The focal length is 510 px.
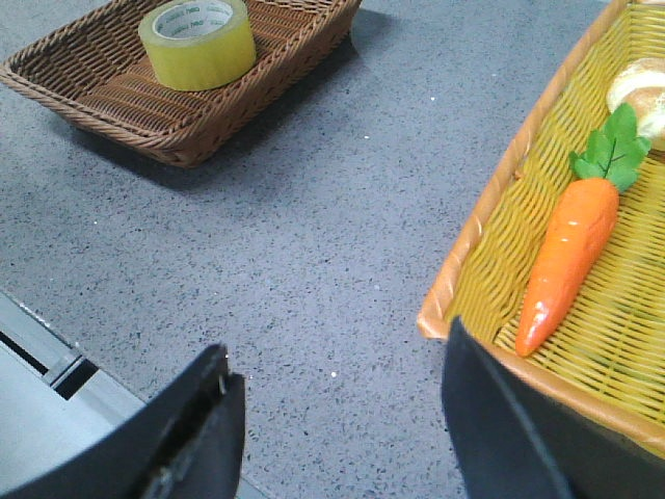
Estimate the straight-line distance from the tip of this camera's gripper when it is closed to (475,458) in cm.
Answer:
3.4

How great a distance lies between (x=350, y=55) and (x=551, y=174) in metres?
0.29

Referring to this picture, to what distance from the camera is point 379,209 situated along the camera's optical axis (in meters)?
0.41

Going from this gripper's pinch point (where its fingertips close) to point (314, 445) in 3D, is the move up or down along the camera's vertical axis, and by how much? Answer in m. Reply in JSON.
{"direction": "down", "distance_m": 0.088}

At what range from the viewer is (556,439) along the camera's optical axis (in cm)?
7.3

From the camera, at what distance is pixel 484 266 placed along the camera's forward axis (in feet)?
1.01

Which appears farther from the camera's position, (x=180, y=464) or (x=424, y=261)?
(x=424, y=261)

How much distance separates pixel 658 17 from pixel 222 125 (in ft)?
1.25

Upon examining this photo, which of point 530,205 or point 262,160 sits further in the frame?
point 262,160

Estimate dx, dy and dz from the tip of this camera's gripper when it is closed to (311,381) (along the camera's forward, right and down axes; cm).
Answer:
(20.6, -1.4, 5.8)

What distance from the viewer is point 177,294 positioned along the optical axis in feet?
1.23

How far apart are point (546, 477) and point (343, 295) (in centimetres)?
29.9

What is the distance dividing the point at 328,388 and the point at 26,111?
1.509 ft

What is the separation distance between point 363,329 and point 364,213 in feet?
0.35

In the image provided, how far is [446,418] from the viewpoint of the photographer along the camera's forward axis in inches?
4.43

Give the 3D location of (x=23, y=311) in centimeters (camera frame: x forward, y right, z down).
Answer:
(37.9, -22.4, 5.4)

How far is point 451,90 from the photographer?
51.1 centimetres

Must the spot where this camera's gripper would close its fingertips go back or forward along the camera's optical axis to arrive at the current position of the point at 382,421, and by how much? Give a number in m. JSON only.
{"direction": "forward", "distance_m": 0.186}

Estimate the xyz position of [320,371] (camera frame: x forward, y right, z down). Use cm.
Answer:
(32.7, -0.6, 8.5)

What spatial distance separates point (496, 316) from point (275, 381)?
0.14 m

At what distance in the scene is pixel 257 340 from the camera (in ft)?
1.13

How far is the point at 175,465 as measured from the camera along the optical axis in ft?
0.25

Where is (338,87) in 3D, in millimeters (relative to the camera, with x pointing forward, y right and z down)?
(532, 9, -155)

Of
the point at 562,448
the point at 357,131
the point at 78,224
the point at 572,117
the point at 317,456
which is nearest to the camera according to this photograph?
the point at 562,448

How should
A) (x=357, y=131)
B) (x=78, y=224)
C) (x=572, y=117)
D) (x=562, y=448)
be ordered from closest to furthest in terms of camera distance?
(x=562, y=448) < (x=572, y=117) < (x=78, y=224) < (x=357, y=131)

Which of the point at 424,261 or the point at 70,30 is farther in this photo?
the point at 70,30

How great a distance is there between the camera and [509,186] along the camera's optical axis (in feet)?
1.12
